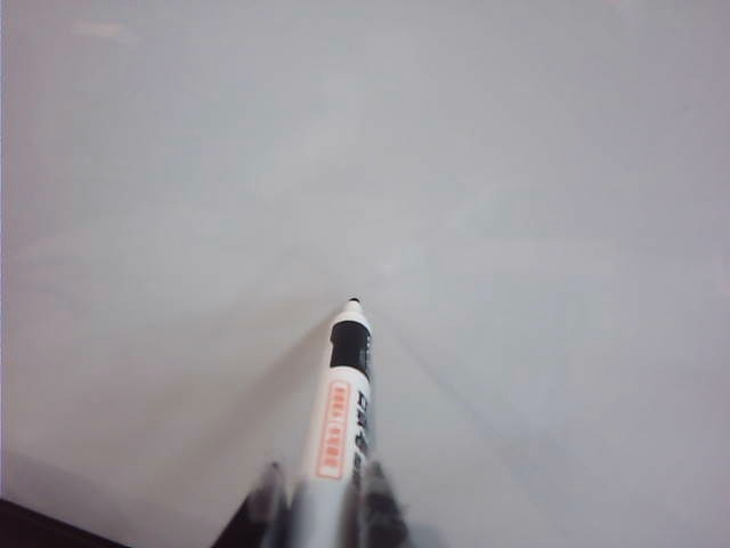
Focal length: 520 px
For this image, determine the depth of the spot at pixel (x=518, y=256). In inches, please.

6.8 inches.

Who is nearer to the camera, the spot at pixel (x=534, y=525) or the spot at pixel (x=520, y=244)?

The spot at pixel (x=520, y=244).

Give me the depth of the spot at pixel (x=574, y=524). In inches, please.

7.9 inches.

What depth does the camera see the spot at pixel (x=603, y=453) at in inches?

7.3 inches.

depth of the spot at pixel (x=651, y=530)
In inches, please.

7.6 inches.

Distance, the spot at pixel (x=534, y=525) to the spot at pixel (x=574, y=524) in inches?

0.6 inches.

